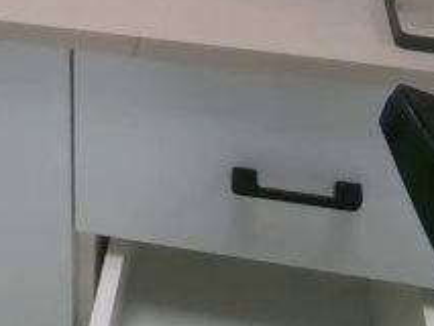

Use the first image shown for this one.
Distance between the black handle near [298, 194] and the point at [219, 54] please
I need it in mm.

143

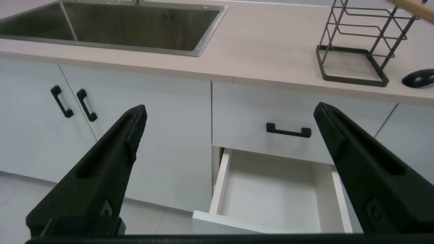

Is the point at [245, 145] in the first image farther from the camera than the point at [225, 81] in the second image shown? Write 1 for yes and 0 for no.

1

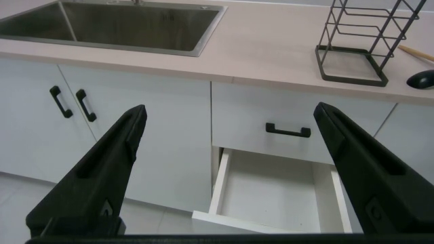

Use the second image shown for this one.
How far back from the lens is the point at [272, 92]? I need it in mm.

470

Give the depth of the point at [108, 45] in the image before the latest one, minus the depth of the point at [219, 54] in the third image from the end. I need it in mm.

91

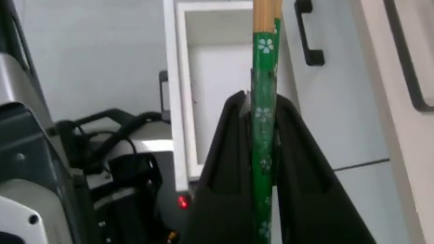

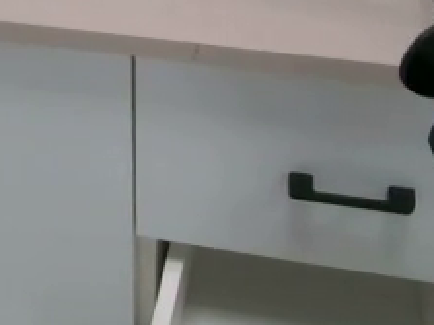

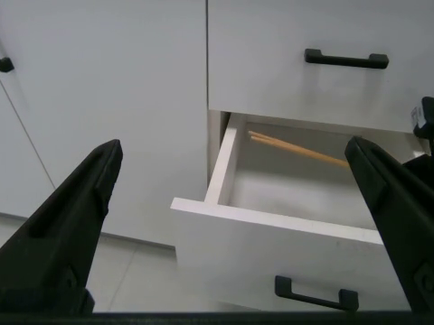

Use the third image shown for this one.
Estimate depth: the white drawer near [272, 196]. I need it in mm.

698

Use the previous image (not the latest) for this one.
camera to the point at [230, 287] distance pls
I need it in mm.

793

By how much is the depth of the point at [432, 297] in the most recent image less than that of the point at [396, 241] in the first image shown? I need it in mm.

528

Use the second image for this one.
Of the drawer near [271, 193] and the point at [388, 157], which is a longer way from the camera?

drawer near [271, 193]

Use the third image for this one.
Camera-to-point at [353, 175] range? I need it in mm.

96

